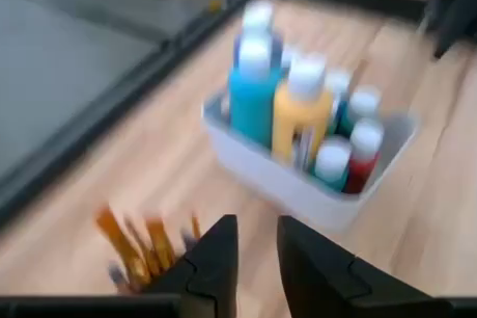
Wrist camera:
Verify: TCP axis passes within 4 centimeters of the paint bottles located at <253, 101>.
Yes.
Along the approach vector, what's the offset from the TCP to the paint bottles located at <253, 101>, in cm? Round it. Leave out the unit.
20
